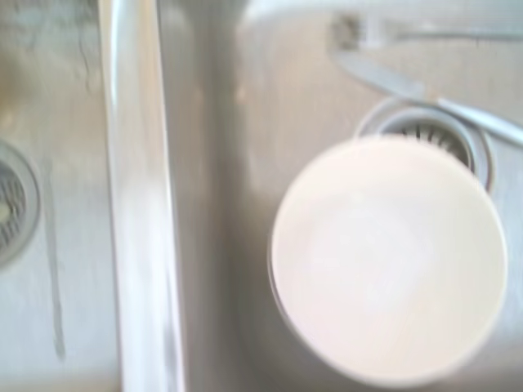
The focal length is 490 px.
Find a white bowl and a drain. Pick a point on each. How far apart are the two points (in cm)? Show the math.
White bowl: pixel (387, 263), depth: about 34.7 cm
Drain: pixel (19, 193), depth: about 43.4 cm
Difference across the image: about 30.7 cm
Depth difference = 43.4 - 34.7 = 8.7 cm
Total distance = sqrt(difference across the image^2 + depth difference^2) = sqrt(30.7^2 + 8.7^2) = 31.9 cm
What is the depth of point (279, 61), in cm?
43.7
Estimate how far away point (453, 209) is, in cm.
33.3
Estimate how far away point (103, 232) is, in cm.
42.5
